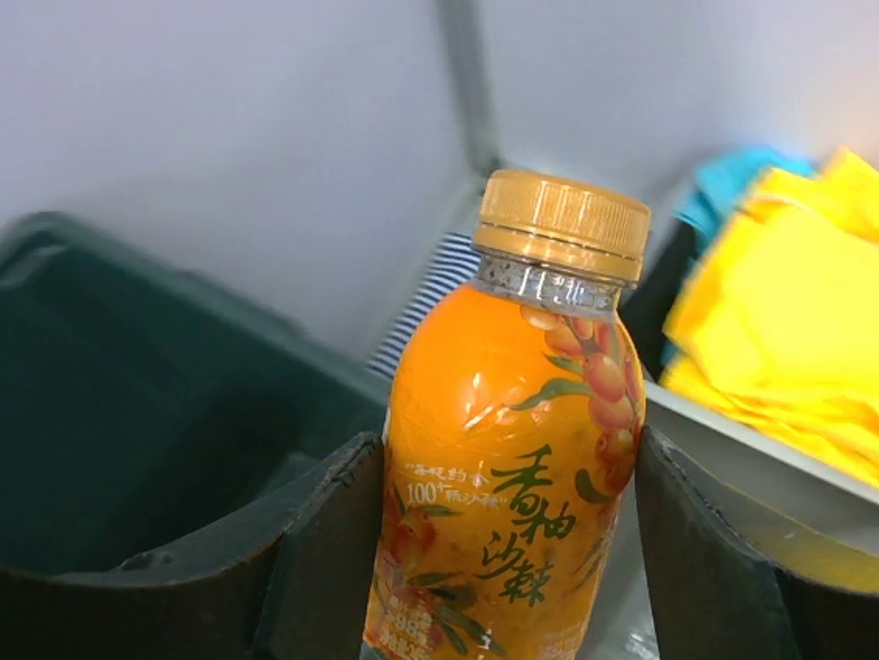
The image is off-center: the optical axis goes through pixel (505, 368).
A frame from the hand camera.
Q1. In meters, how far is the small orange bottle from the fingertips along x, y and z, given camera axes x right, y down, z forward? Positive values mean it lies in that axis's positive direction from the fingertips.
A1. (-0.001, -0.007, -0.032)

